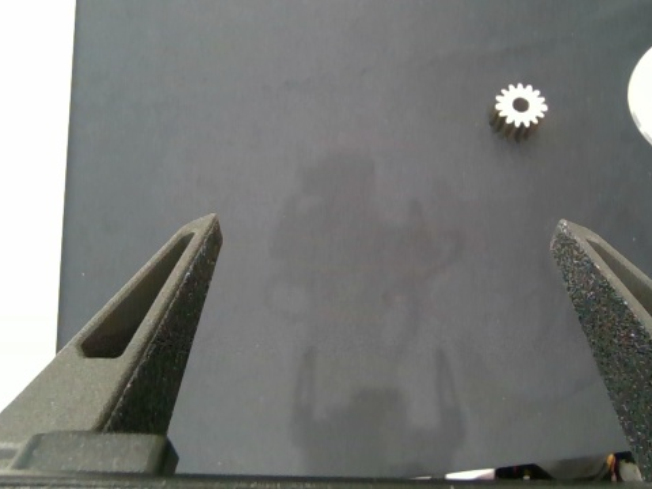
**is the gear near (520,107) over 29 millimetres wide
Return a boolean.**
True

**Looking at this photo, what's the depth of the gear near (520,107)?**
Around 383 millimetres.

